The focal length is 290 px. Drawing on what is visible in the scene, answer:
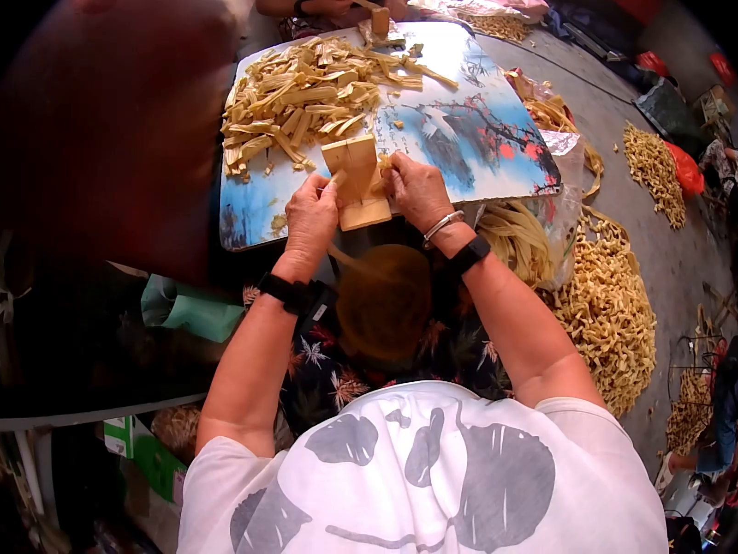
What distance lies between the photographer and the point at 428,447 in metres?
0.237

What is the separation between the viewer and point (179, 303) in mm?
536

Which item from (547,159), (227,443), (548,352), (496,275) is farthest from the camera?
(547,159)

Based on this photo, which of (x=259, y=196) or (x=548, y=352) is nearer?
(x=548, y=352)

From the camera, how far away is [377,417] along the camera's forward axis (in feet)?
0.924

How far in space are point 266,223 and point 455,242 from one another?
28.0 centimetres

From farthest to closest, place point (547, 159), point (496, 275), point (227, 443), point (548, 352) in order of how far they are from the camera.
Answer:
point (547, 159)
point (496, 275)
point (548, 352)
point (227, 443)

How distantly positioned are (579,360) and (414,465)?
20.9 cm

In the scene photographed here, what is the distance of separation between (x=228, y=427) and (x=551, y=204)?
731 millimetres

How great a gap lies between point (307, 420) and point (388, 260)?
43.7 cm

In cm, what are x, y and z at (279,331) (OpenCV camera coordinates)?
(-9.7, 5.7, 29.3)

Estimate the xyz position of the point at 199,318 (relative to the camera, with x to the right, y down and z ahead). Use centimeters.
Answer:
(-45.7, 10.4, 66.2)

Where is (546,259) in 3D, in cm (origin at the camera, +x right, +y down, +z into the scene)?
(44.8, -5.3, 61.9)

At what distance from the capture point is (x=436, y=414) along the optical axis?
27.7cm

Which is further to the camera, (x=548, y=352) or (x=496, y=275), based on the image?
(x=496, y=275)

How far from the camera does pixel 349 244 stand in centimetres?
91.1

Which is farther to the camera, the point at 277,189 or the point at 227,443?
the point at 277,189

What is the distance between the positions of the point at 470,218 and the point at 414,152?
25.6 centimetres

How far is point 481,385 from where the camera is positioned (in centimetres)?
42.8

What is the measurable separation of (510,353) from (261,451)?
296 mm

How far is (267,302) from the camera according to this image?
0.293 m

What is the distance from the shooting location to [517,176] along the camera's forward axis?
405 mm

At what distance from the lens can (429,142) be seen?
42.7 cm
